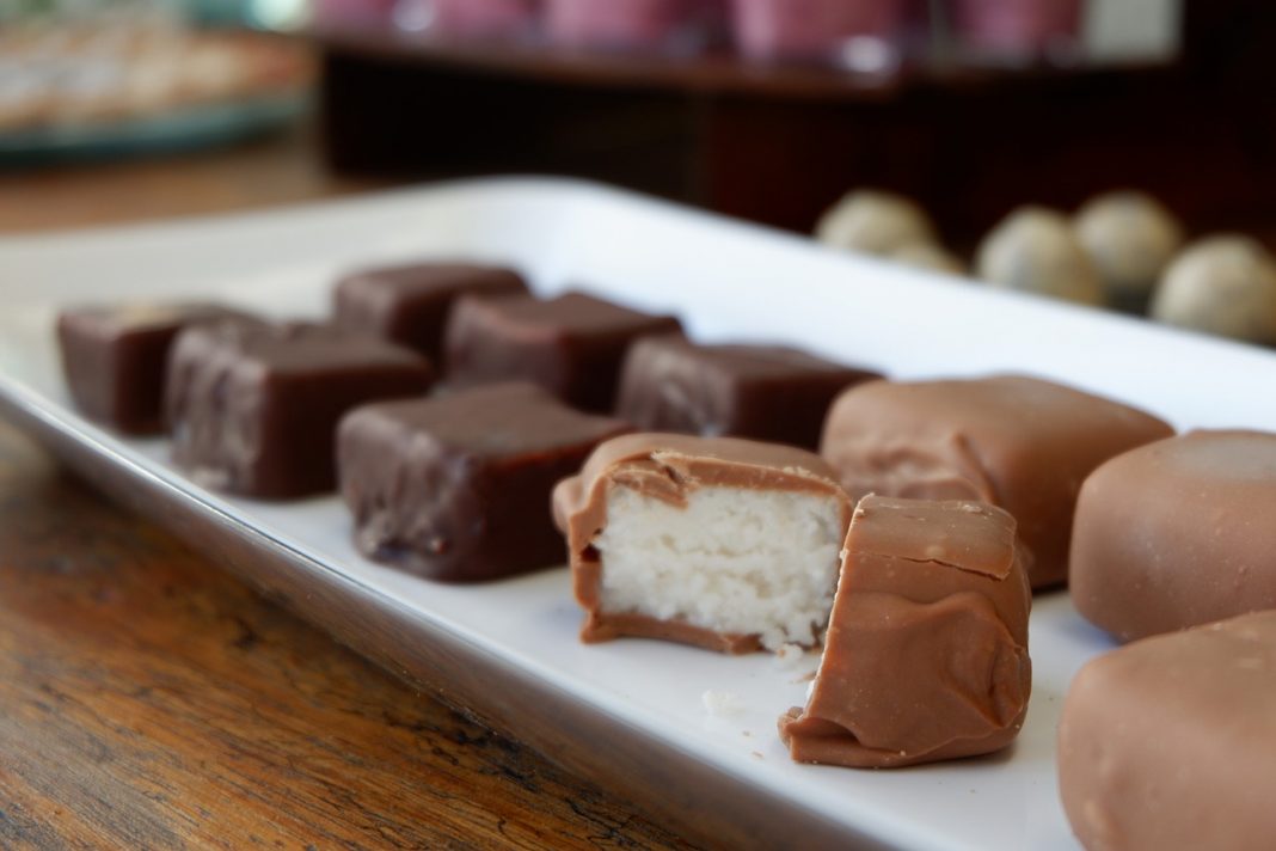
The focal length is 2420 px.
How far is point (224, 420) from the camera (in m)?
0.30
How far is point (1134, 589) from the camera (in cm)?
24.4
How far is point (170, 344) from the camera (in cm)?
32.3
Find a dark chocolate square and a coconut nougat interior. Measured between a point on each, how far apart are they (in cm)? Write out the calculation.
Dark chocolate square: pixel (465, 479), depth ≈ 26.8 cm
Coconut nougat interior: pixel (724, 561), depth ≈ 25.0 cm
Offset across the image ≈ 2.9 cm
Depth offset = 26.8 - 25.0 = 1.8 cm
Straight-line distance = √(offset across the image² + depth offset²) = √(2.9² + 1.8²) = 3.4 cm
